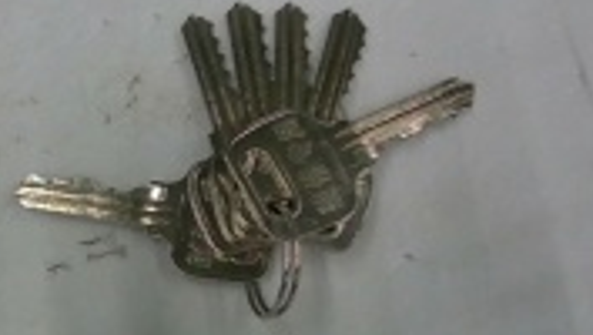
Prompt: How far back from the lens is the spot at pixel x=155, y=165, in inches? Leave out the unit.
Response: 5.7

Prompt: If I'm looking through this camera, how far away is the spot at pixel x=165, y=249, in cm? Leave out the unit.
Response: 13.9

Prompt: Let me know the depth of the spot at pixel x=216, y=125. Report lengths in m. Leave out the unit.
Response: 0.143

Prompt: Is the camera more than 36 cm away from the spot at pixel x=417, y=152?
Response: nope

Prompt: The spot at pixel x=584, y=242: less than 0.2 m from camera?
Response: yep

